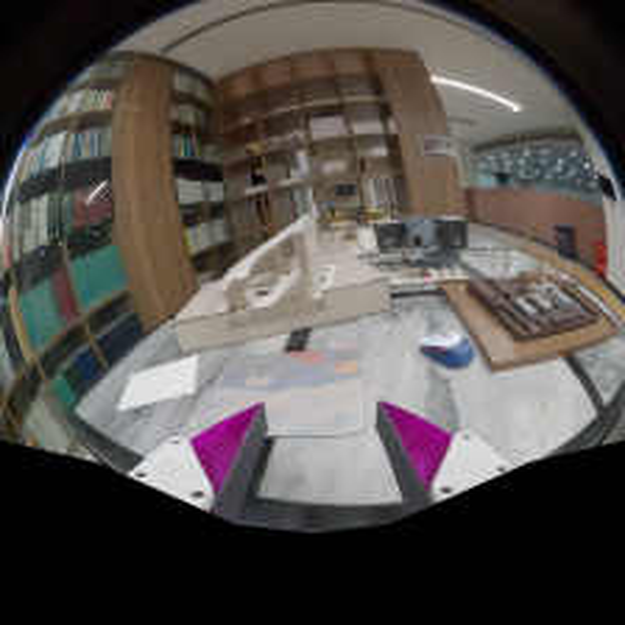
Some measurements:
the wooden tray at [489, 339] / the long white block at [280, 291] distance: 18.5 in
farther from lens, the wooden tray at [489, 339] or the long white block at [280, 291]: The long white block
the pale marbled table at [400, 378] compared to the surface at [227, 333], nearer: The pale marbled table at [400, 378]
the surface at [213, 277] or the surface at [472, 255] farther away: The surface at [213, 277]
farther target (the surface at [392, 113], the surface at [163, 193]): The surface at [392, 113]
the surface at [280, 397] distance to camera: 14.6 in
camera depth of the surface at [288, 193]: 126.7 in
